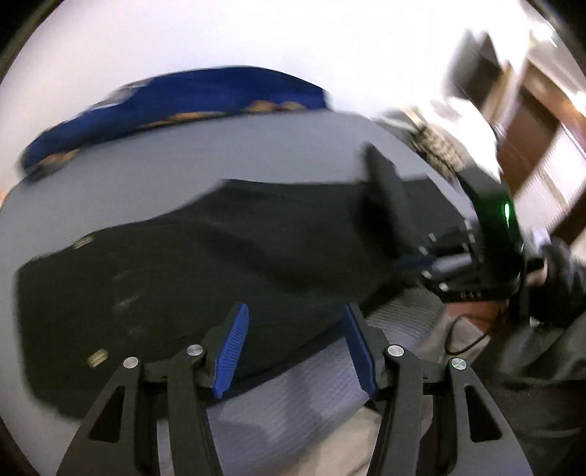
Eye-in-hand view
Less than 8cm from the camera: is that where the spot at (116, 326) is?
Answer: no
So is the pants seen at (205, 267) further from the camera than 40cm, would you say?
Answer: no
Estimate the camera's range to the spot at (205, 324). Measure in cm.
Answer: Roughly 18.7cm from the viewpoint.
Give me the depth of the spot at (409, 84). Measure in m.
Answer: It's 0.754m away.
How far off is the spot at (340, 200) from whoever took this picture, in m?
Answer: Somewhere near 0.344m.
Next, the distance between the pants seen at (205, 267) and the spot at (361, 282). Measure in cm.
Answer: About 17.8cm, straight-line.
